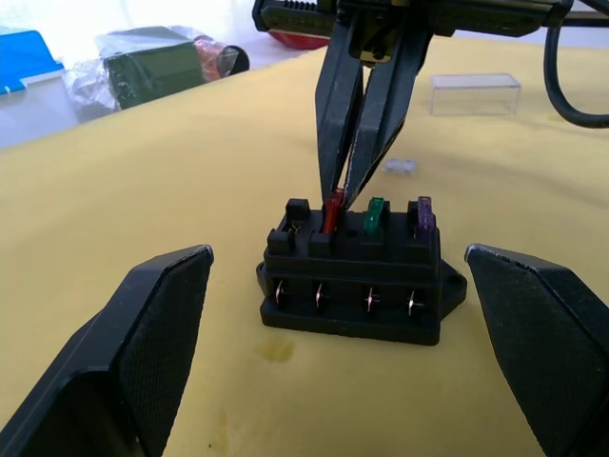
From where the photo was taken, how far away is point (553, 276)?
0.073 metres

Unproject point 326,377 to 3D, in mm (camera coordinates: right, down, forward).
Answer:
(7, 49, 124)

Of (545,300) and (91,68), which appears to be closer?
(545,300)

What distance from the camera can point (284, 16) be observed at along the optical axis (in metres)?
0.161

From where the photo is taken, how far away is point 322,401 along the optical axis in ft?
0.384

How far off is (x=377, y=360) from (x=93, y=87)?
0.462m

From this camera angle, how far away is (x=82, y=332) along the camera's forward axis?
6.2 centimetres

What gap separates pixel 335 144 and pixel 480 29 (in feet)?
0.214

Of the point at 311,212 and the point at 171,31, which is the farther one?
the point at 171,31

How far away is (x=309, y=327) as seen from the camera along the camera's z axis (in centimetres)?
14.1

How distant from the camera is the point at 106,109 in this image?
1.509ft

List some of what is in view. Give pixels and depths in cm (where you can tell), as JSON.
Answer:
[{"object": "red fuse", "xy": [333, 208], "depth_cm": 14.3}, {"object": "loose pale fuse", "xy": [400, 166], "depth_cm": 23.7}, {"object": "clear cover", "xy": [473, 94]}]

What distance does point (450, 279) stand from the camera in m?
0.151

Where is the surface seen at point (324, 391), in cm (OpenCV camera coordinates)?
(0.6, 5.2, 12.0)

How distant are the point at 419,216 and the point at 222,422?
0.094 metres

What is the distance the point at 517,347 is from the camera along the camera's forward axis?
0.259ft

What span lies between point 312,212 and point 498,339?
8.6cm

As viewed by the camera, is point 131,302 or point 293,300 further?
point 293,300
